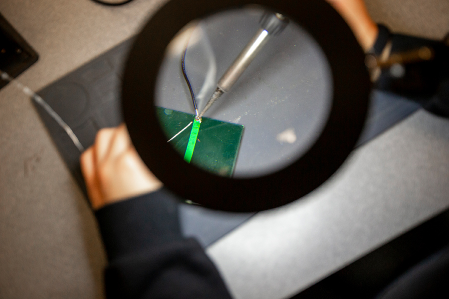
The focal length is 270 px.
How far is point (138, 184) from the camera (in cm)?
22.6
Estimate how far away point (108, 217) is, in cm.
21.0
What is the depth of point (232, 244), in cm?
28.9
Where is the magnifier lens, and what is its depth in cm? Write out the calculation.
Location: (251, 102)
Opposite edges: (155, 90), (330, 99)
Size in pixels = √((330 - 155)² + (99 - 90)²) = 175 px
Actual size ≈ 12.7 cm
Depth = focal length × actual size / size in pixels = 270 × 12.7 / 175 = 19.6 cm
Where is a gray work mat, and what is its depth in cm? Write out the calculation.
Location: (103, 111)
Opposite edges: (37, 111), (417, 108)
Size in pixels = √((417 - 37)² + (111 - 108)²) = 380 px
Actual size ≈ 41.4 cm
Depth = focal length × actual size / size in pixels = 270 × 41.4 / 380 = 29.4 cm
